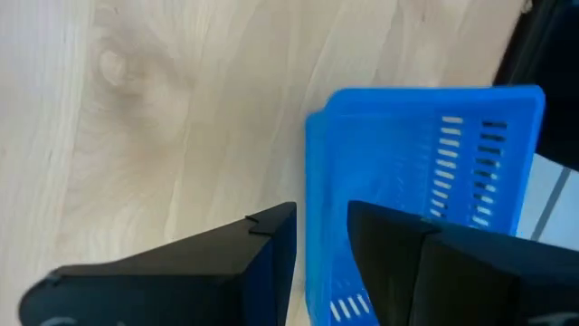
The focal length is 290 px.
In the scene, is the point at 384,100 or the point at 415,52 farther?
the point at 415,52

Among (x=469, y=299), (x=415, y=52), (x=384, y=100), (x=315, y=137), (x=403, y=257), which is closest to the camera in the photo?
(x=469, y=299)

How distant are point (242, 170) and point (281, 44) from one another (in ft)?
0.23

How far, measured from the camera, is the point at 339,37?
0.16m

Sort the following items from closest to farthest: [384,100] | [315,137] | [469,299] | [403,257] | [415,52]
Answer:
[469,299] < [403,257] < [384,100] < [315,137] < [415,52]

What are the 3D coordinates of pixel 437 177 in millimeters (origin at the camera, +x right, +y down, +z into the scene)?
(102, 9, 205)

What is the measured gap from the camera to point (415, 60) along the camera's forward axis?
6.91 inches

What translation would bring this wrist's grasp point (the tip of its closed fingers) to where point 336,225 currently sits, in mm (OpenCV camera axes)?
(20, 21, 85)

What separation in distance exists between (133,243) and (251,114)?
0.315 ft

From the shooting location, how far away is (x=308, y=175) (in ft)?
0.56

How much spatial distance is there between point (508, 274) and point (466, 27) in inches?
7.49

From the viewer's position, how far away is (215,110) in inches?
5.95

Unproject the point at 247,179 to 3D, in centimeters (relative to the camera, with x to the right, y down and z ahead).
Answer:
(-2.6, 0.8, 16.8)

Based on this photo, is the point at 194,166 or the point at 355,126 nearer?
the point at 194,166

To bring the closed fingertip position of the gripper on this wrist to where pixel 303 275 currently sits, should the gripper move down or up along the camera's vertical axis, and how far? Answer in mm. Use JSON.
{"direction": "down", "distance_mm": 57}

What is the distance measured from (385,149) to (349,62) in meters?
0.06

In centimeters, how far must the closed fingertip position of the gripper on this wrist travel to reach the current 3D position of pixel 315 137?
5.0

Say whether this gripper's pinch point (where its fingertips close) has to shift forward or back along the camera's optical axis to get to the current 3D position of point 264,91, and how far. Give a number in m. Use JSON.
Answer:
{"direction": "forward", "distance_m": 0.046}

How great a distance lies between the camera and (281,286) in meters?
0.07

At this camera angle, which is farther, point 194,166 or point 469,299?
point 194,166

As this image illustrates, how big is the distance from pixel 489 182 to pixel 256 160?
14.2 cm

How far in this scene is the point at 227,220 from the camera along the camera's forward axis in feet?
0.56

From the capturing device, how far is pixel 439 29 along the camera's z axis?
0.568 ft

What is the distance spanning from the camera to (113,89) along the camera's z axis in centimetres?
13.5

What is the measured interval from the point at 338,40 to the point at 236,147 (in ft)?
0.26

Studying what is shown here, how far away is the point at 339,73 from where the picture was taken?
16.4cm

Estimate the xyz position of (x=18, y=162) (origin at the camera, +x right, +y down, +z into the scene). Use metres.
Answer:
(-0.126, -0.001, 0.133)
